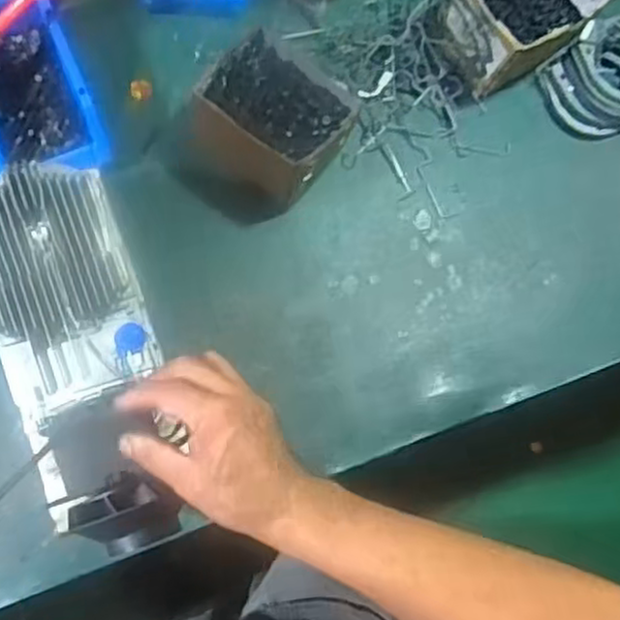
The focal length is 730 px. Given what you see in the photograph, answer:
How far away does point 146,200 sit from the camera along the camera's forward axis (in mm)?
760

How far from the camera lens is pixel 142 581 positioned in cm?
134.3

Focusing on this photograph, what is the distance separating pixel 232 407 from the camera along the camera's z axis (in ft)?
1.556

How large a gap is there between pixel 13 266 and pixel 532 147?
57.4 centimetres

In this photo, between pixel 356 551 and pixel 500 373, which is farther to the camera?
pixel 500 373

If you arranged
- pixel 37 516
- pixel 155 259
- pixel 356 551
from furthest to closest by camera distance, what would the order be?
pixel 155 259 → pixel 37 516 → pixel 356 551

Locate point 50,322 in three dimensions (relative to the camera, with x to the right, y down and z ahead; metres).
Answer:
(-0.204, 0.009, 0.554)

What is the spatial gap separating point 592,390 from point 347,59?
0.980 meters

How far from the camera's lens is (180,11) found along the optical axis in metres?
0.824

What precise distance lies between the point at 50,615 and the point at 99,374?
0.936m

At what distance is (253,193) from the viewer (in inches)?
30.66

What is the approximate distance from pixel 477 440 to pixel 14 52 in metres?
1.134

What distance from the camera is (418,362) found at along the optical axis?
77.9 cm

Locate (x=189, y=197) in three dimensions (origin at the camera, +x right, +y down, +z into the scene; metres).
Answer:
(-0.130, -0.120, 0.776)

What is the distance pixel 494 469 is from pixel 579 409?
0.687 ft

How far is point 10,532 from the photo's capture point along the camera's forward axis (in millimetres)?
657

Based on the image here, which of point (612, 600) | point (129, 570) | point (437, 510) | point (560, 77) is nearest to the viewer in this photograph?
point (612, 600)

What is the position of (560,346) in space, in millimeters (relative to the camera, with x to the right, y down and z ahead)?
(264, 40, 807)

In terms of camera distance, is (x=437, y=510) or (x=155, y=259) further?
(x=437, y=510)

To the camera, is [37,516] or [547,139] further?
[547,139]

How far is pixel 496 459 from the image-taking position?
1514 millimetres

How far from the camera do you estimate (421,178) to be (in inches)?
32.17

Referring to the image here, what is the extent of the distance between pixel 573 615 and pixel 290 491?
0.174m
